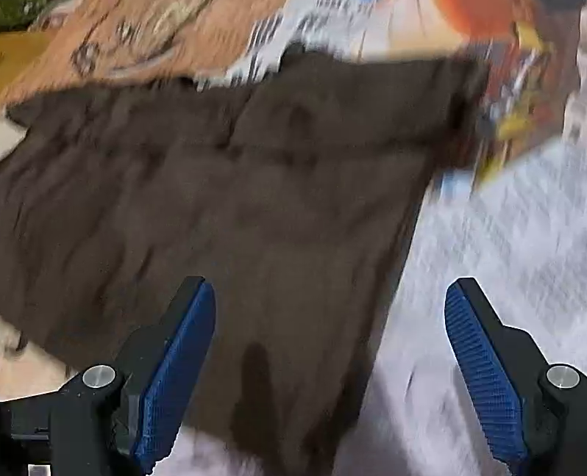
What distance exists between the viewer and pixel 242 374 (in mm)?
174

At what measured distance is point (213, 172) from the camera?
232 millimetres

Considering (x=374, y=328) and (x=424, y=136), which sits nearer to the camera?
(x=374, y=328)

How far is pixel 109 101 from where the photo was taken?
12.64 inches

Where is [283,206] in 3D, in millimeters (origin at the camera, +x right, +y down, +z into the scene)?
(-5, -14, 211)

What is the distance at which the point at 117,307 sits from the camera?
200 millimetres

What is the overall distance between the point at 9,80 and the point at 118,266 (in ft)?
2.104

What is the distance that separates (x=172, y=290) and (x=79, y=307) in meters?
0.054

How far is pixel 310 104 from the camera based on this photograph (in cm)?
23.5

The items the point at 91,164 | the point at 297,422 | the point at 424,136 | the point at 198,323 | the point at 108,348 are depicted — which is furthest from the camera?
the point at 91,164

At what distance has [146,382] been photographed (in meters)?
0.079

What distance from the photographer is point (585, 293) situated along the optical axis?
0.513 feet

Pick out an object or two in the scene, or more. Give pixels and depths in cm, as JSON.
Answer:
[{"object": "bedspread", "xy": [561, 264], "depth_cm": 16.9}, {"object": "garment", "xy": [223, 190], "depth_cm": 22.2}]

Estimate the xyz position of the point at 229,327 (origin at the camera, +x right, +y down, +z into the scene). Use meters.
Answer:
(-0.026, 0.037, 0.184)

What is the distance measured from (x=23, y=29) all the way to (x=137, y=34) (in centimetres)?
131.8

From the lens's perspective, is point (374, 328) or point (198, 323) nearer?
point (198, 323)

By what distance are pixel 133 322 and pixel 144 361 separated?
0.118 meters

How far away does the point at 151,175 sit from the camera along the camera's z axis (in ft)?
0.794
